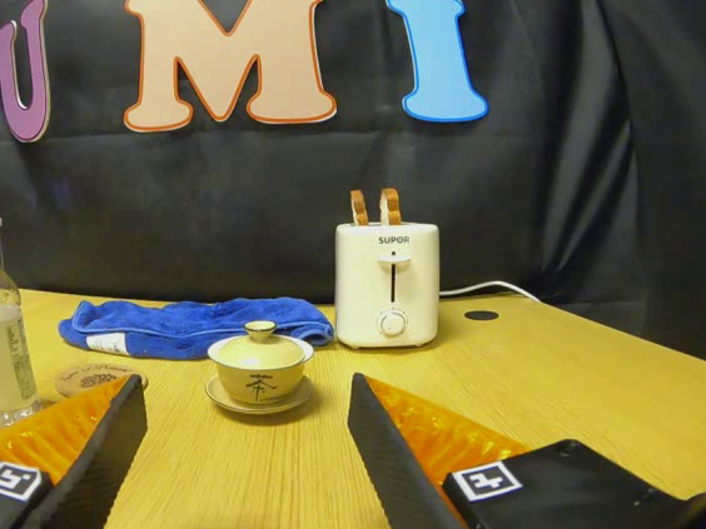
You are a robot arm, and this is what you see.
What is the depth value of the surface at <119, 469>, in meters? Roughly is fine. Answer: About 0.10 meters from the camera.
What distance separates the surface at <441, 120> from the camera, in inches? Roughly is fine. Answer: Estimated at 26 inches.
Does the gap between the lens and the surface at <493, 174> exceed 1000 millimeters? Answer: No.
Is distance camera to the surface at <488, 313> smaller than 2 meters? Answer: Yes.
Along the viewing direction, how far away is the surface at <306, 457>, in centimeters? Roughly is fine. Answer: Estimated at 26 centimeters.
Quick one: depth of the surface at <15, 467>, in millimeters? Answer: 58 millimeters.
